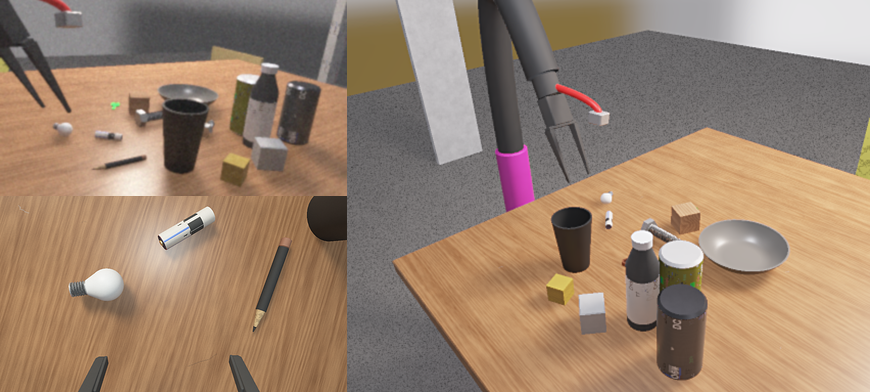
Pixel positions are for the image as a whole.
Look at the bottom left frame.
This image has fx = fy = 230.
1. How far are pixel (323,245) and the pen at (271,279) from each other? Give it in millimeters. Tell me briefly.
The distance of pixel (323,245) from the pen at (271,279) is about 72 mm.
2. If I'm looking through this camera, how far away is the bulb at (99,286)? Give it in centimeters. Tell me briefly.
Relative to the camera, the bulb at (99,286) sits at a depth of 16.6 cm.
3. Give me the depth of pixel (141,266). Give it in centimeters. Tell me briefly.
Pixel (141,266) is at a depth of 19.6 cm.
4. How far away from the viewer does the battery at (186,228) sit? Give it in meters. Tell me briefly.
In camera coordinates, the battery at (186,228) has a depth of 0.187 m.
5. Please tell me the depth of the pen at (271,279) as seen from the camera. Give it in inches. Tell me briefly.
The pen at (271,279) is at a depth of 8.3 in.
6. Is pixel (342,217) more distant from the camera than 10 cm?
Yep.
